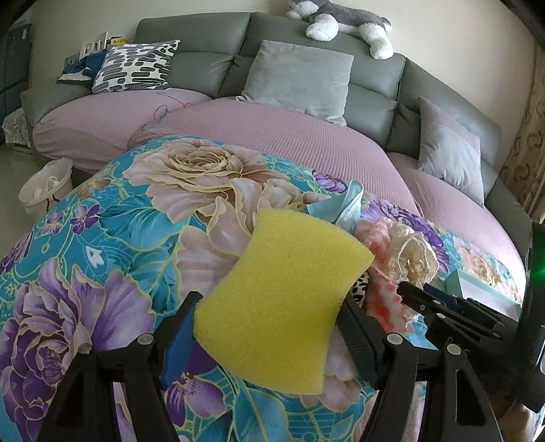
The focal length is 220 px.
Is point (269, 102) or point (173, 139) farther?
point (269, 102)

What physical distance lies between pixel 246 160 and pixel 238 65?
0.81 m

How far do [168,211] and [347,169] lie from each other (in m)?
0.39

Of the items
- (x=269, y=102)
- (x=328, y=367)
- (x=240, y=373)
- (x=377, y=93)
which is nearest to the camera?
(x=240, y=373)

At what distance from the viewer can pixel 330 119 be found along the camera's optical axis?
2.392 feet

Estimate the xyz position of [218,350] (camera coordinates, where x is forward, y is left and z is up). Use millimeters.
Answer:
(88, 25, -60)

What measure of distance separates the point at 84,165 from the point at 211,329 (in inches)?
30.93

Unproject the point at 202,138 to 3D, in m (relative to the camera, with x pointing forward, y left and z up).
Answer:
(0.422, 0.143, 0.172)

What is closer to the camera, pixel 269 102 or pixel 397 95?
pixel 269 102

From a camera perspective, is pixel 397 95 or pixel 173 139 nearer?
pixel 173 139

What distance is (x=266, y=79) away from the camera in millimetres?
715

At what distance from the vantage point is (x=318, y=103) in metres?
0.72

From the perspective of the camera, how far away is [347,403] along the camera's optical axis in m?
0.13

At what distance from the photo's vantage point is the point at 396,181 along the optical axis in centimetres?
52.3

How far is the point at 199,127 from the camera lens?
476mm

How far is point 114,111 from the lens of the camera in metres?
0.54

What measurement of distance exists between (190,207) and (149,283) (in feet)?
0.34

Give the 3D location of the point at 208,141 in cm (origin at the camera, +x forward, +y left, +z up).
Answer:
(40.8, 12.5, 15.9)

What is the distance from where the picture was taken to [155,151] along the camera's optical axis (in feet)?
1.08

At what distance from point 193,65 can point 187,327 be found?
116.4cm

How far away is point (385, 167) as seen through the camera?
1.887 feet

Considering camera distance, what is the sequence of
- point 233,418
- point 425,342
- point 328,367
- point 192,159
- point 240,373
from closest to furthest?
point 240,373 < point 233,418 < point 328,367 < point 425,342 < point 192,159

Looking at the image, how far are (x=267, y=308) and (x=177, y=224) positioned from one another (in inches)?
6.27
